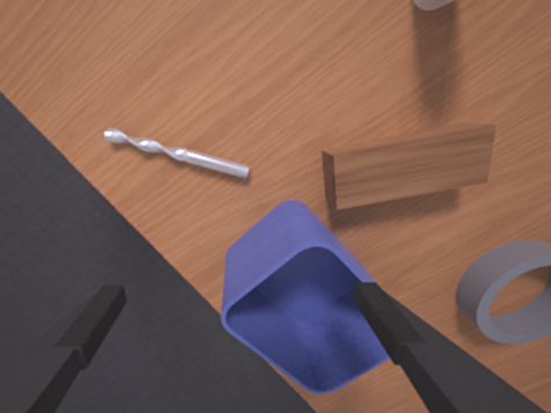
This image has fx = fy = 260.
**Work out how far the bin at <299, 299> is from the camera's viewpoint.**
roughly 9.9 in

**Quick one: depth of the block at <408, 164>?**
roughly 7.5 in

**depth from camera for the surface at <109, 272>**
roughly 34.2 in

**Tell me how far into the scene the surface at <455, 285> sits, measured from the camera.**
roughly 10.7 in

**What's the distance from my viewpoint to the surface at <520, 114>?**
roughly 8.6 in

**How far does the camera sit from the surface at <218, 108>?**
roughly 7.1 in

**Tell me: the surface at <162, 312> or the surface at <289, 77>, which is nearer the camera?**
the surface at <289, 77>

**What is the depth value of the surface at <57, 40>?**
roughly 5.9 in

